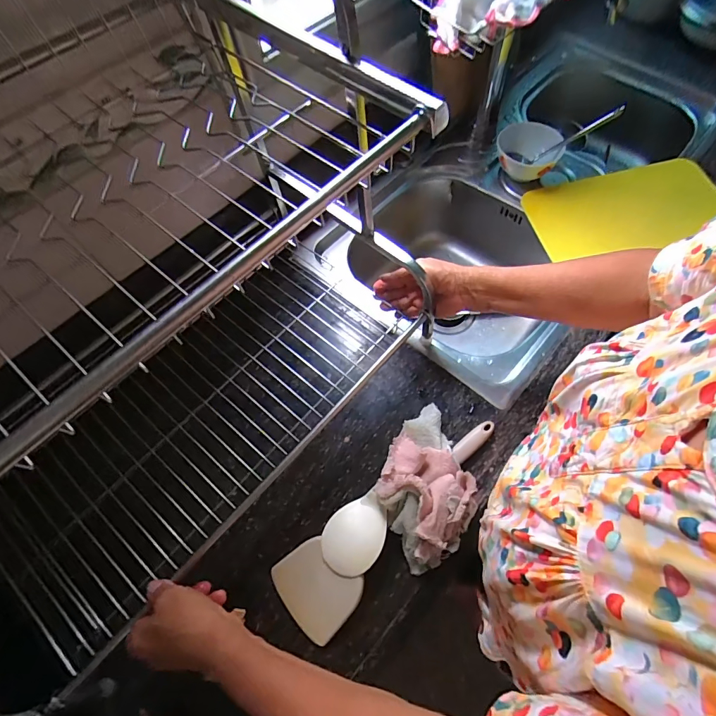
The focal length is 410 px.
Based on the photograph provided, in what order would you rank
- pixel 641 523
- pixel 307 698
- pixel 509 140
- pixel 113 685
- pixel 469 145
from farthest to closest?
pixel 469 145
pixel 509 140
pixel 113 685
pixel 307 698
pixel 641 523

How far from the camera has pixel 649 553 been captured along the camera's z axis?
177 millimetres

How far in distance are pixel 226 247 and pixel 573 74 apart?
2.734ft

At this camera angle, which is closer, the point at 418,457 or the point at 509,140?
the point at 418,457

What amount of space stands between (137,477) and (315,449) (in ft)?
0.678

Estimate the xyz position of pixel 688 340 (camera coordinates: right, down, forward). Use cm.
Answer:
(20.0, -1.0, 23.0)

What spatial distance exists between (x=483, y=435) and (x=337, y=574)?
24.1 centimetres

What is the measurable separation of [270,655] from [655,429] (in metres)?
0.324

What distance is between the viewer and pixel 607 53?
2.675 ft

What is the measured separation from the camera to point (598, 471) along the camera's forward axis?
245 mm

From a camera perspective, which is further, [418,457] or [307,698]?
[418,457]

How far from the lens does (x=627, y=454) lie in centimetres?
22.5

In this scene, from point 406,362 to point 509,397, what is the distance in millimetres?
151

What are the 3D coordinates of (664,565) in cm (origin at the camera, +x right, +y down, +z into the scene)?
(13.8, 9.3, 16.7)

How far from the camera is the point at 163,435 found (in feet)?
1.674

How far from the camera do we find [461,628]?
0.969 m

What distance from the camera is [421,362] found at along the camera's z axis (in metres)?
0.581

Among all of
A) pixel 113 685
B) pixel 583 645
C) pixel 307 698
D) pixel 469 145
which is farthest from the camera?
pixel 469 145

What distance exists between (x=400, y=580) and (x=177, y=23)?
61.2 cm

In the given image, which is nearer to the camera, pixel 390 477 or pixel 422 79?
pixel 390 477

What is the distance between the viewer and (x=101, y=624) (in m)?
0.425

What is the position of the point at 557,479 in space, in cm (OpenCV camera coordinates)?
(15.1, 9.3, 29.2)

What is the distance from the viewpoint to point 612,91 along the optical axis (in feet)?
2.806
